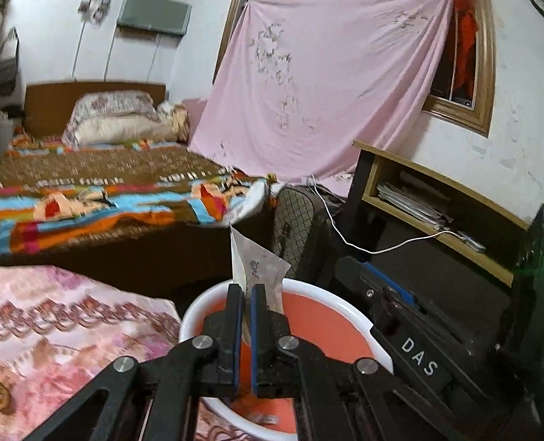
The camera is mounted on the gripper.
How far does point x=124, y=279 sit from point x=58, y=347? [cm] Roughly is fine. 48 centimetres
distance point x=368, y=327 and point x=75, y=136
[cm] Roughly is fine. 198 centimetres
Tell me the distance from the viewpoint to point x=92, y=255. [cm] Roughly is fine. 48 centimetres
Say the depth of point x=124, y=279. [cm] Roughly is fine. 56 centimetres
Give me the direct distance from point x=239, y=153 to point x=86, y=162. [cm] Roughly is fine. 90 centimetres
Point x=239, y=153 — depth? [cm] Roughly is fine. 149 centimetres
